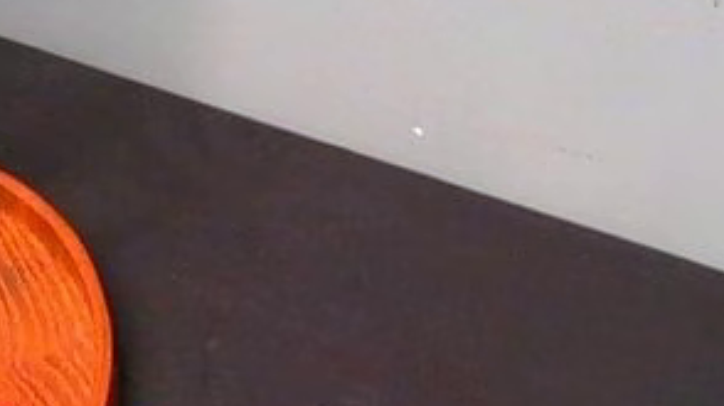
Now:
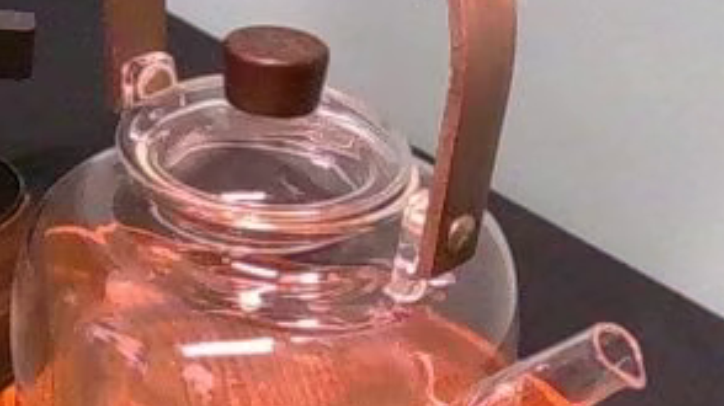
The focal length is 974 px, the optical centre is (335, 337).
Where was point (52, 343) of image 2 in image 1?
out of view
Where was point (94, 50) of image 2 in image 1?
out of view
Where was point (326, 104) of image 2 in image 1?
out of view
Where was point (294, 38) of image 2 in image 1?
out of view
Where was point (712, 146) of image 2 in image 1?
out of view
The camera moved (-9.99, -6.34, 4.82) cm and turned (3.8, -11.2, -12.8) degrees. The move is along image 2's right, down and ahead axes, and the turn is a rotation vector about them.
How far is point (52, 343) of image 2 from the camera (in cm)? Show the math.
Same point in image 1: out of view, so can't triangulate
Estimated depth: about 25.2 cm
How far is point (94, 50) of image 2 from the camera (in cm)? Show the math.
Same point in image 1: out of view, so can't triangulate
Estimated depth: about 59.7 cm
